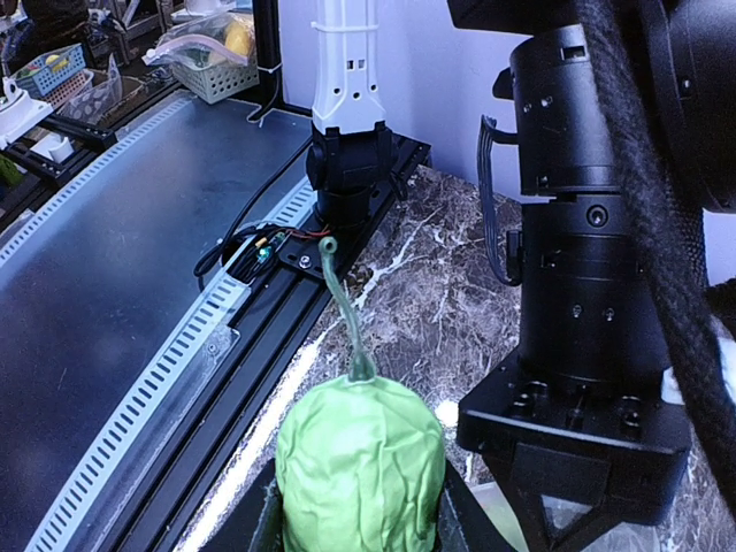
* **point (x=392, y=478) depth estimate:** 6.6 centimetres
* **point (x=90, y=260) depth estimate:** 43.3 centimetres
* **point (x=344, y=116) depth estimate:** 33.6 centimetres
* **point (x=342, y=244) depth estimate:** 45.9 centimetres
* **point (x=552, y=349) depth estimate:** 10.5 centimetres
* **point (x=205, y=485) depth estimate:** 29.8 centimetres
